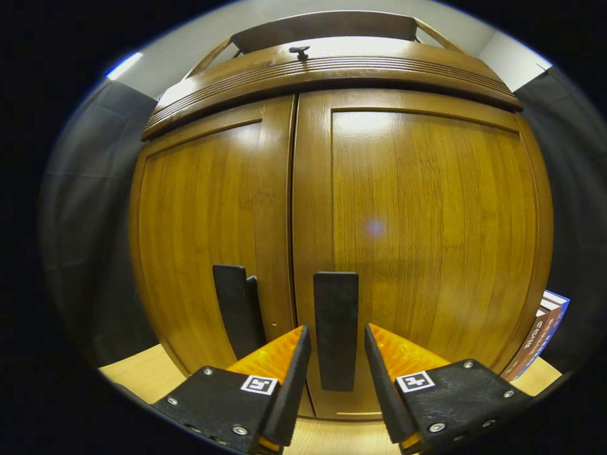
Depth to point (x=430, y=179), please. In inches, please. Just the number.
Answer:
5.7
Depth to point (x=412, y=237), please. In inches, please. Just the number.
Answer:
6.0
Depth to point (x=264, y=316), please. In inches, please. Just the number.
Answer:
7.4
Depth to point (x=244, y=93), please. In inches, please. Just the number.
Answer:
7.0
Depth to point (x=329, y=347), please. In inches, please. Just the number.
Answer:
5.6
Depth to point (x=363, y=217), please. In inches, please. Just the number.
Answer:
6.4
